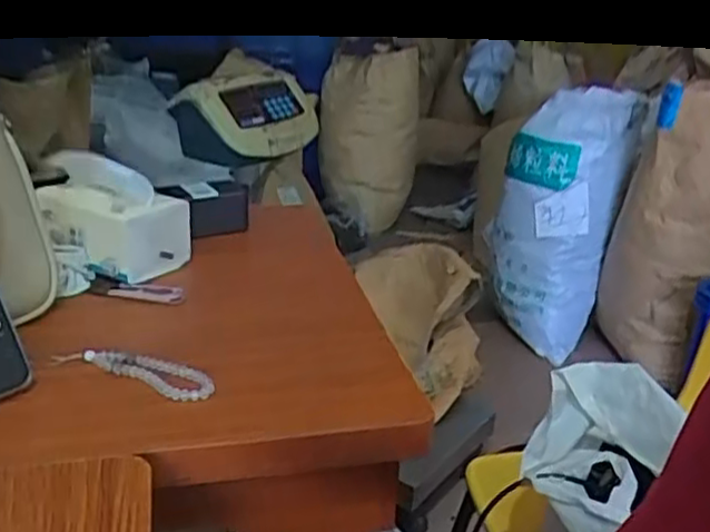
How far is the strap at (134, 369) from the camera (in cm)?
58.2
